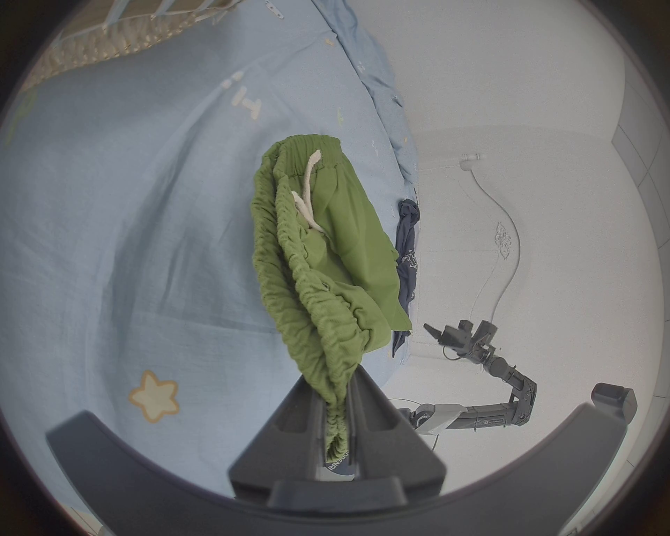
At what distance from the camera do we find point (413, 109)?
3.904 feet

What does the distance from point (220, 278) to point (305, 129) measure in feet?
0.674

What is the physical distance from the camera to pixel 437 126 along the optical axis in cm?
127.6

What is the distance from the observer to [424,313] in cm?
93.4

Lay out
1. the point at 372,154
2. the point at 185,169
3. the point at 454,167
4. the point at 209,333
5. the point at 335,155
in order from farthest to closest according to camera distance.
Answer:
1. the point at 454,167
2. the point at 372,154
3. the point at 335,155
4. the point at 209,333
5. the point at 185,169

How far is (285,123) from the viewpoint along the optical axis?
16.3cm

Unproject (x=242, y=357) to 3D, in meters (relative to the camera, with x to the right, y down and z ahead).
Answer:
(-0.077, 0.074, 0.131)

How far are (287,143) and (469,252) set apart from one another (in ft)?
3.667

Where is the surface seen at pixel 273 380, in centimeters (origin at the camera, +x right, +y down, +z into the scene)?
(-6.1, 11.1, 15.6)

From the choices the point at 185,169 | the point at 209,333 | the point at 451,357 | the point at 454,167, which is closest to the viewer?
the point at 185,169

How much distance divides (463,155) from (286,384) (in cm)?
168.2

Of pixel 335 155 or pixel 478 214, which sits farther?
pixel 478 214

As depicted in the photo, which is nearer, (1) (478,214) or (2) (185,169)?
(2) (185,169)

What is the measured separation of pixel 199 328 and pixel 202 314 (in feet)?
0.035

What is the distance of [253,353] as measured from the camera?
0.141 metres

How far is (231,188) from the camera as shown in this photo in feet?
0.403

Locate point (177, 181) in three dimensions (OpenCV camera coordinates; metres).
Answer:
(-0.102, -0.056, 0.087)

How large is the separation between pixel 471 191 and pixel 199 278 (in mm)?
1414

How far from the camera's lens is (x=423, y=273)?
3.284 ft

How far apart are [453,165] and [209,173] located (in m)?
1.538

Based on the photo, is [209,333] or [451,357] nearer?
[209,333]

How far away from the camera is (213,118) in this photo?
0.319 ft

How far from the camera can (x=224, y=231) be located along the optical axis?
121mm
